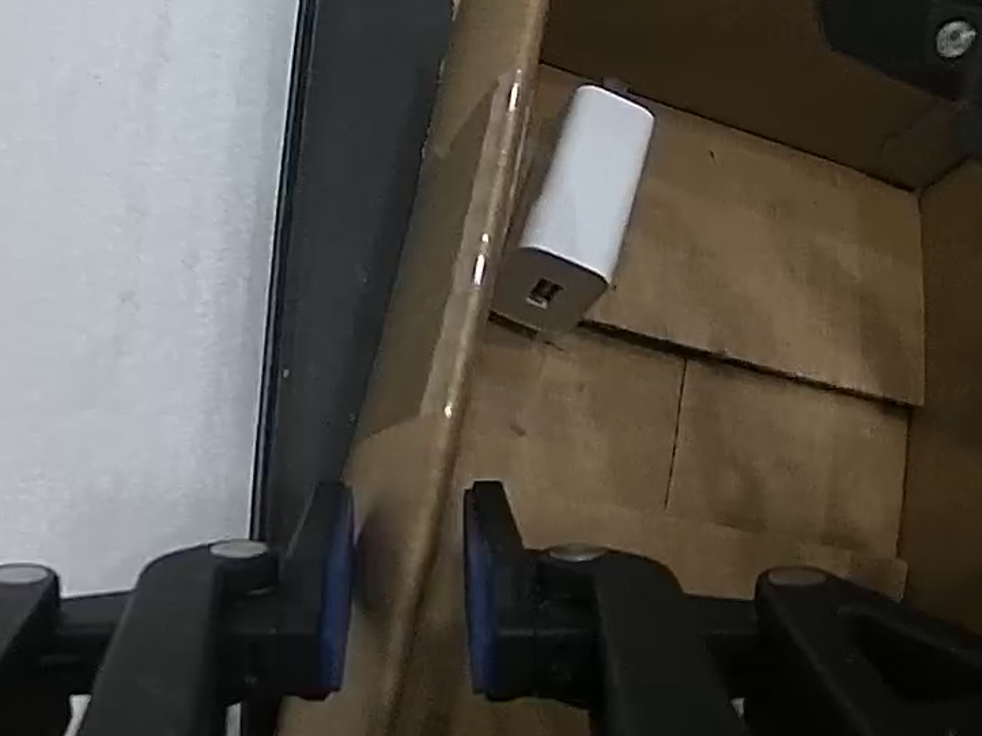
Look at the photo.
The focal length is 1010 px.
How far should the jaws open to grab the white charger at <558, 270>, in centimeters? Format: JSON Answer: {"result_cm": 2.1}
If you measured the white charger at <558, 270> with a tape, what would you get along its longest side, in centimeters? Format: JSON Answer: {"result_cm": 5.6}
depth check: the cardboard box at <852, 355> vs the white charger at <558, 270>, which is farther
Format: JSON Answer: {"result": "cardboard box"}
